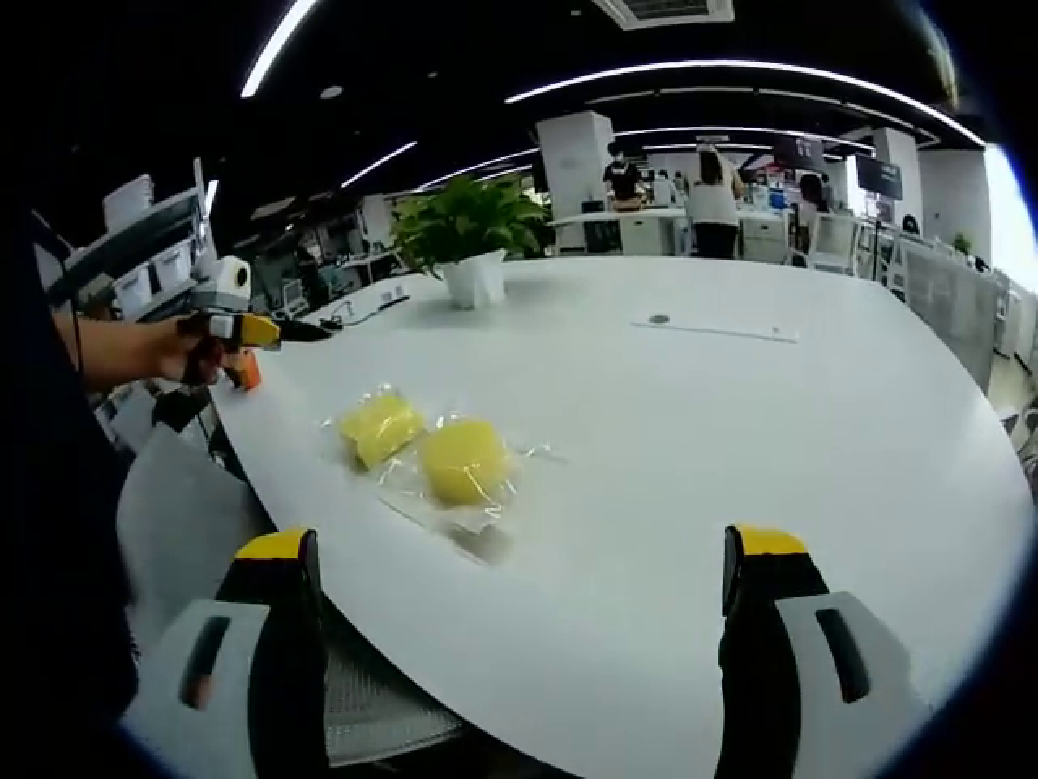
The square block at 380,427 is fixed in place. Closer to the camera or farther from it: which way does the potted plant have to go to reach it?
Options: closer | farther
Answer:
closer
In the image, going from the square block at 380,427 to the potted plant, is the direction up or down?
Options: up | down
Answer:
up
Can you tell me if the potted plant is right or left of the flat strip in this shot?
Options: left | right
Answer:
left
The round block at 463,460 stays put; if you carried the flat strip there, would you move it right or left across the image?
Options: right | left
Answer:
left
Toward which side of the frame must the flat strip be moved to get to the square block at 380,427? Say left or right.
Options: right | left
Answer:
left
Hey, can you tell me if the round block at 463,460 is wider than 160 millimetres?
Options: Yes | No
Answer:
No
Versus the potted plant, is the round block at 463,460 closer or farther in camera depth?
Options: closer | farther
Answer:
closer
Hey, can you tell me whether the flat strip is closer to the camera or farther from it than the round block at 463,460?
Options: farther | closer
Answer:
farther
